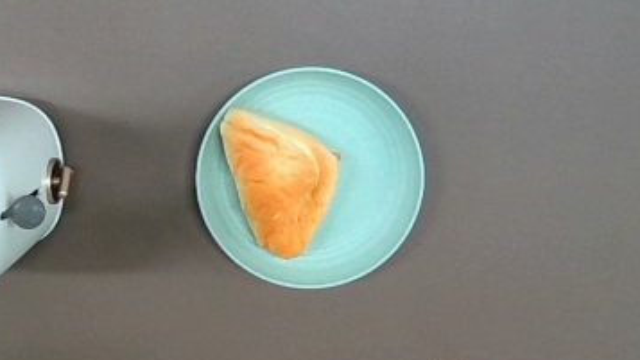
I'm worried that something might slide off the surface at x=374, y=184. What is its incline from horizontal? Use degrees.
4°.
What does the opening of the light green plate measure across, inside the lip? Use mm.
177 mm.
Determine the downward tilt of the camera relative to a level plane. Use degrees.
77°.
